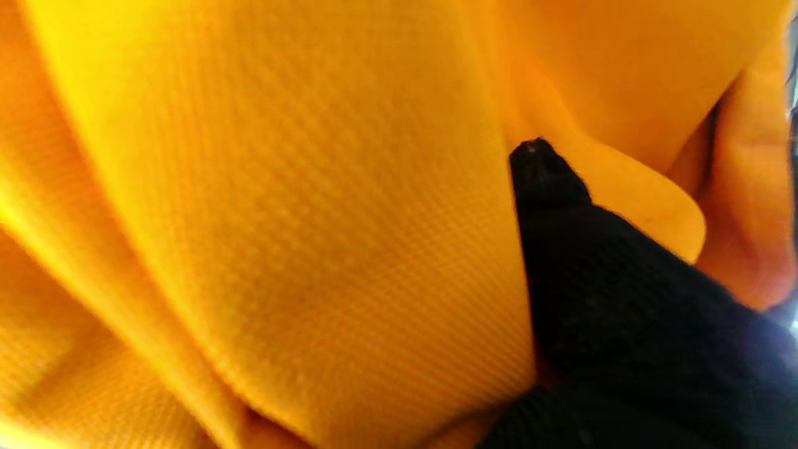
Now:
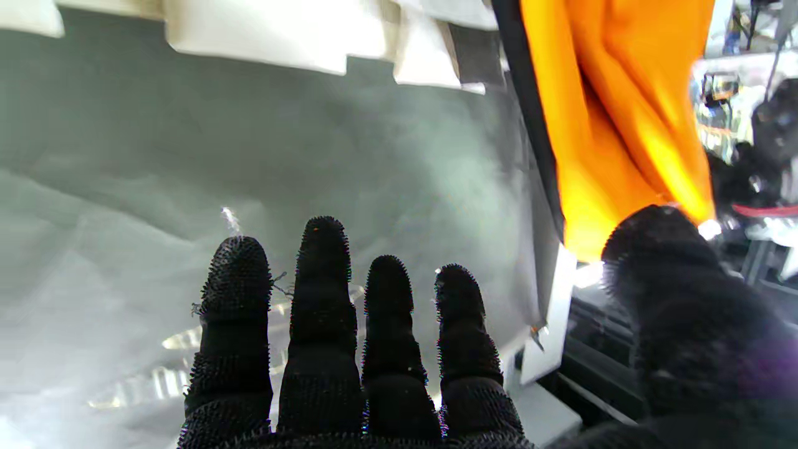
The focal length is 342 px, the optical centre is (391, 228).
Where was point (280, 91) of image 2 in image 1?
hidden
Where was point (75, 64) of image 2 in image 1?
out of view
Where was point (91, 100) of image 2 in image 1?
out of view
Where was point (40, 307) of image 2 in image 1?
out of view
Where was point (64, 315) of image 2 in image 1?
out of view
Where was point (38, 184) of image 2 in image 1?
out of view
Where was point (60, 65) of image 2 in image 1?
out of view
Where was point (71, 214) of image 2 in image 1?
out of view
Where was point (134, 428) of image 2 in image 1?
out of view
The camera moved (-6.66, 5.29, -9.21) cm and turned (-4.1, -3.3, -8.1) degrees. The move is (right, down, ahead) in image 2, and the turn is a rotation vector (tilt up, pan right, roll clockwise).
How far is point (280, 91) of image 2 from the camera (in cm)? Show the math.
Same point in image 1: hidden, so can't triangulate
Estimated depth ≈ 61.3 cm
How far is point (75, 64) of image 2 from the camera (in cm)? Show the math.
Same point in image 1: out of view, so can't triangulate
Estimated depth ≈ 43.2 cm
